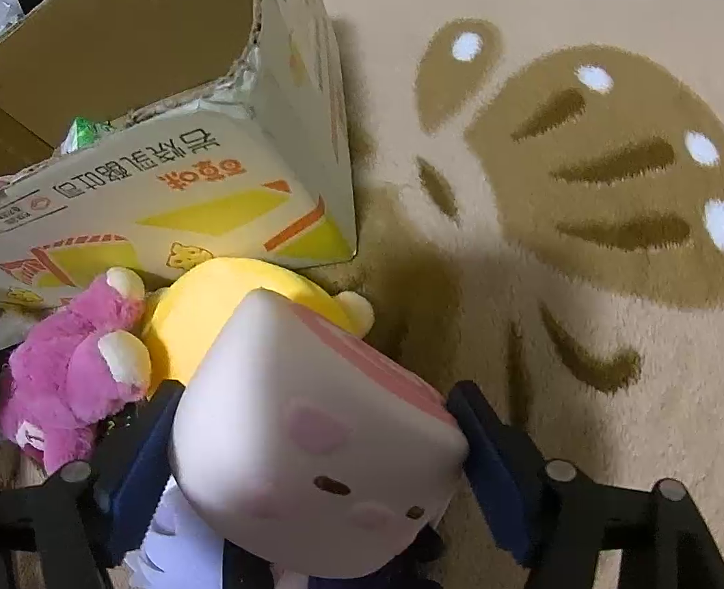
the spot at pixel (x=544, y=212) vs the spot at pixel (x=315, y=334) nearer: the spot at pixel (x=315, y=334)
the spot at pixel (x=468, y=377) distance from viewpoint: 15.3 cm
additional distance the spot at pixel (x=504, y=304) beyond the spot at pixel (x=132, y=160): 6.5 cm
